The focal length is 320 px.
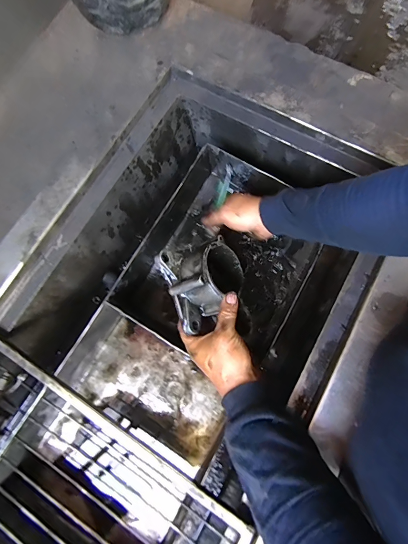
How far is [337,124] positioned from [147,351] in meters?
0.518

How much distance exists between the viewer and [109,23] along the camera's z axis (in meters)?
0.490

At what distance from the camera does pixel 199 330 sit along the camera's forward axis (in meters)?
0.487

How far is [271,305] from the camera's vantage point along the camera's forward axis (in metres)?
0.621

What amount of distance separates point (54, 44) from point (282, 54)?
400 mm

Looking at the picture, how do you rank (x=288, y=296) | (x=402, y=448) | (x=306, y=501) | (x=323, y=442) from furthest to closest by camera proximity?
1. (x=288, y=296)
2. (x=323, y=442)
3. (x=306, y=501)
4. (x=402, y=448)

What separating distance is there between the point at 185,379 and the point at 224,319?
0.228m

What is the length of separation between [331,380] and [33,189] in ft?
1.657

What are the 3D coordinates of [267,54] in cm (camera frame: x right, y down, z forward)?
(10.3, -35.4, 47.3)

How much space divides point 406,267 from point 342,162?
190 mm

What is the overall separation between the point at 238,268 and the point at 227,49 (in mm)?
365

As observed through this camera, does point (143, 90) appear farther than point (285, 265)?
No

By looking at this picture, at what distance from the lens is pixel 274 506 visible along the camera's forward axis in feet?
1.126

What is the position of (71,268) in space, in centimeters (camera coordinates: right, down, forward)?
(-21.6, -1.0, 55.4)

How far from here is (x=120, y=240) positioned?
0.639 metres

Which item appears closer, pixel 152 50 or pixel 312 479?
pixel 312 479

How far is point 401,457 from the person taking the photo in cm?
26.3

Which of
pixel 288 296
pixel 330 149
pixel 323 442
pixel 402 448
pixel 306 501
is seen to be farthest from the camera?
pixel 288 296

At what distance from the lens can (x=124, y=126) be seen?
1.663 ft

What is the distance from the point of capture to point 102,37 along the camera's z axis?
0.522m

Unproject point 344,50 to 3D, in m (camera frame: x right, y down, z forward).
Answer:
(0.300, -0.471, 0.608)

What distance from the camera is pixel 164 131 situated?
556 millimetres

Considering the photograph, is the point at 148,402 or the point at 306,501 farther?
the point at 148,402
